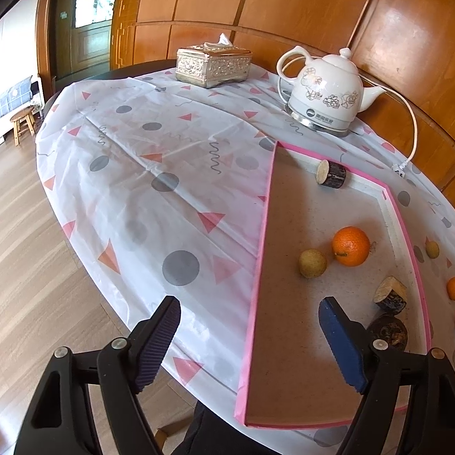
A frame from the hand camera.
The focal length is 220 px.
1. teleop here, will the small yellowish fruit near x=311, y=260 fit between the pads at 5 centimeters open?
yes
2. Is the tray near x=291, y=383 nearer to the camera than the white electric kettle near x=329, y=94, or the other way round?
tray
